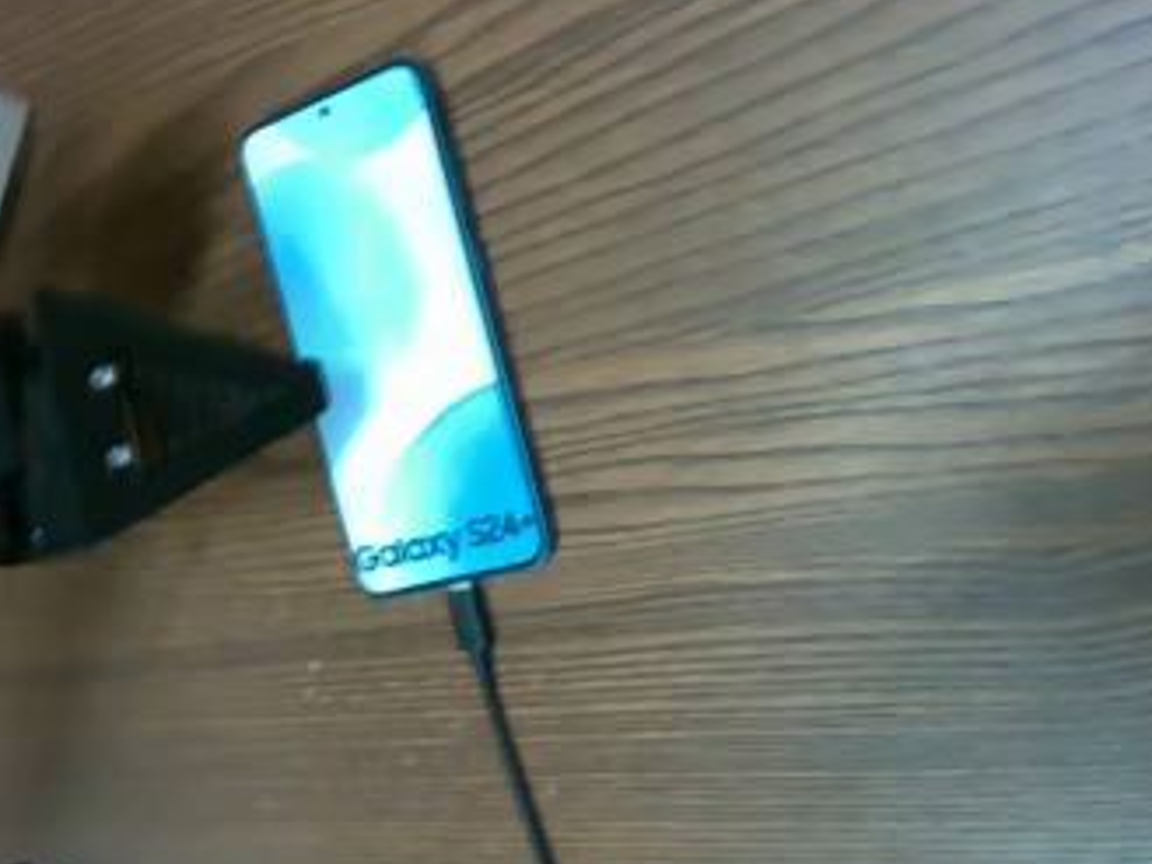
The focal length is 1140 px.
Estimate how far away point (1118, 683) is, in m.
0.299
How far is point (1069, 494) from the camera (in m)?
0.295
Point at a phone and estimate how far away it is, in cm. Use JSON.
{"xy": [348, 162], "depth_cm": 35.0}
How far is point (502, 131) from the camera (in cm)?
33.9
